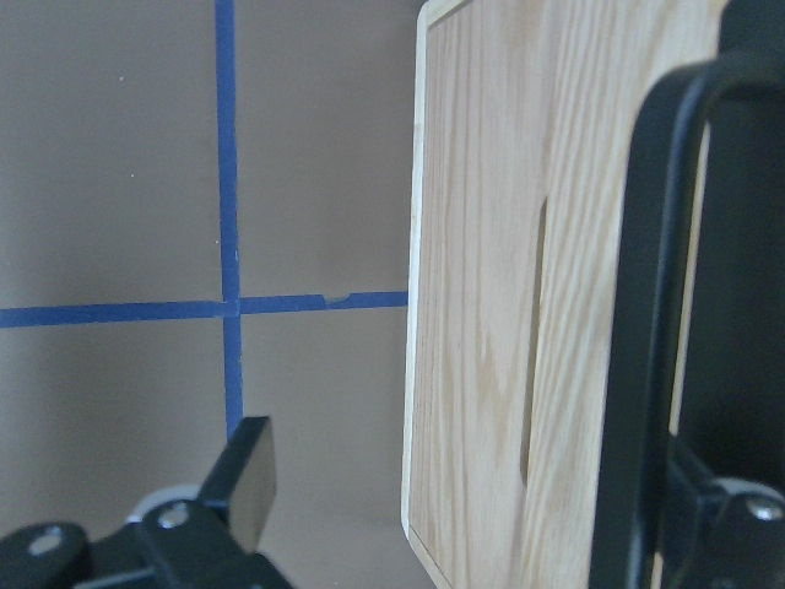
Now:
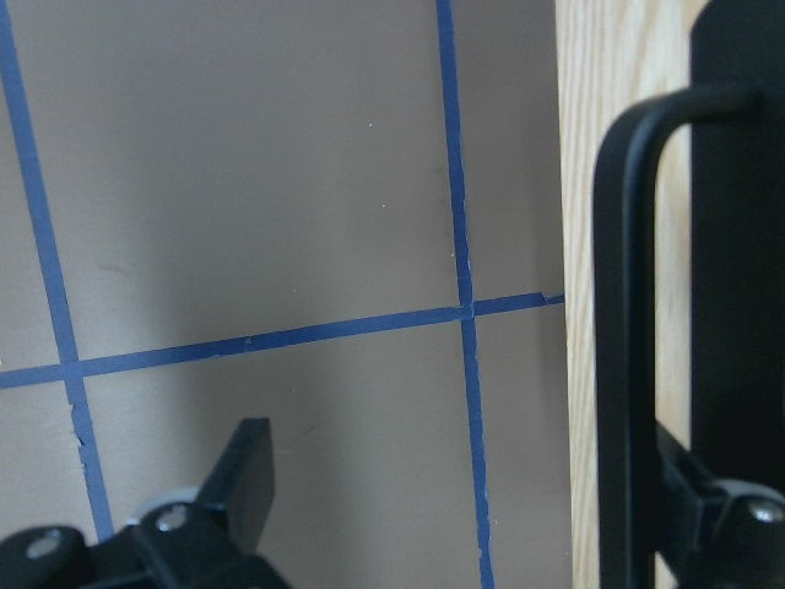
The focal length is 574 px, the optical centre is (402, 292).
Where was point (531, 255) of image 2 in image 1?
[312, 253]
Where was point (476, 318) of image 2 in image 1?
[242, 316]
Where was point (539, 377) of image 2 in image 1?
[313, 388]
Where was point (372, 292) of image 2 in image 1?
[112, 274]
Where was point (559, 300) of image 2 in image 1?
[344, 305]
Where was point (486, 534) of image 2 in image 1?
hidden
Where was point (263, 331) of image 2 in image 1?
out of view
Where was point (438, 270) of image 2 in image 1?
[198, 257]
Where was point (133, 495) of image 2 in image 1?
out of view
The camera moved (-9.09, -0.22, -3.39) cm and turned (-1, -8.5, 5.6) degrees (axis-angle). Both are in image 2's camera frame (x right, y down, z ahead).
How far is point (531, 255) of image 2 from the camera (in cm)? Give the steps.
Match in image 1: (312, 253)
Lens distortion: small
With the camera's turn undone = (312, 253) rotated by (1, 8.5, -5.6) degrees = (394, 248)
Shift in x = 394 - 531 = -137 px
Pixels from centre = 394 - 402 = -8 px
Depth = (focal length · move right - pixels from centre · move ahead) / shift = (574 · (-9.09) - (-8) · (-3.39)) / (-137) = (-5217.66 - 27.12) / (-137) = -5244.78 / (-137) = 38.3 cm
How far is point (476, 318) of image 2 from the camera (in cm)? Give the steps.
Match in image 1: (242, 316)
Lens distortion: small
With the camera's turn undone = (242, 316) rotated by (1, 8.5, -5.6) degrees = (333, 316)
Shift in x = 333 - 476 = -143 px
Pixels from centre = 333 - 402 = -69 px
Depth = (focal length · move right - pixels from centre · move ahead) / shift = (574 · (-9.09) - (-69) · (-3.39)) / (-143) = (-5217.66 - 233.91) / (-143) = -5451.57 / (-143) = 38.1 cm
